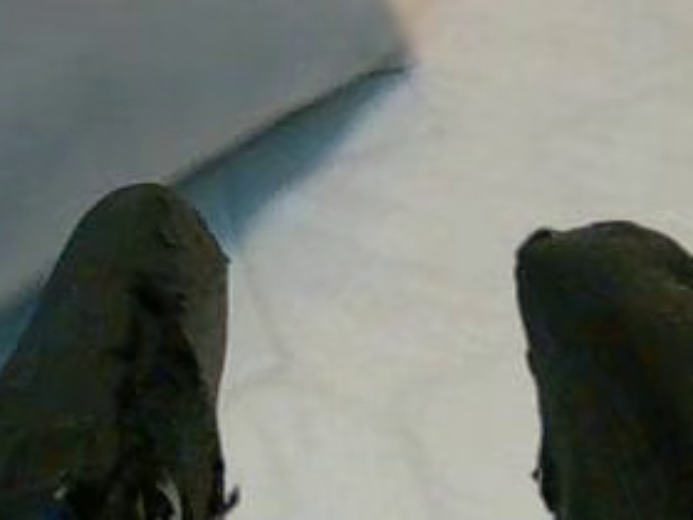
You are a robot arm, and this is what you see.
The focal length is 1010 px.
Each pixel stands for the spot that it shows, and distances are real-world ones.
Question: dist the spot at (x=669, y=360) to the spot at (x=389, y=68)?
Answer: About 33.7 cm apart.

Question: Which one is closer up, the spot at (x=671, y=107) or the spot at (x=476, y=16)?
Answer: The spot at (x=671, y=107) is nearer the lens.

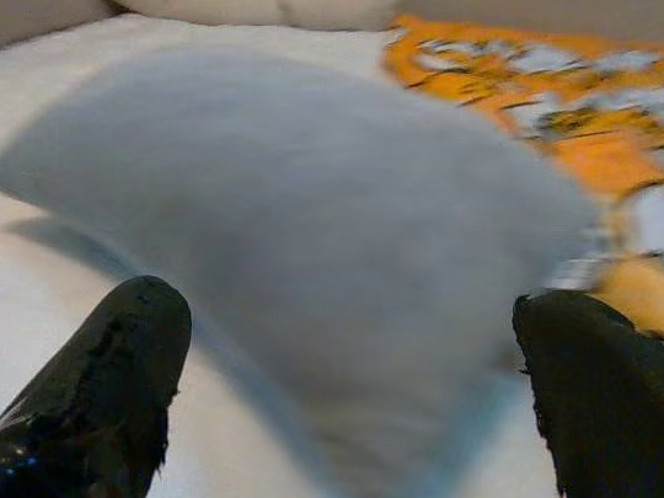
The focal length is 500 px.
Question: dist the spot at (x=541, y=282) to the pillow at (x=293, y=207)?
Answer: About 13.4 cm apart.

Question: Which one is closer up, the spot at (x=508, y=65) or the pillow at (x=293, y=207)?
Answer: The pillow at (x=293, y=207) is nearer the lens.

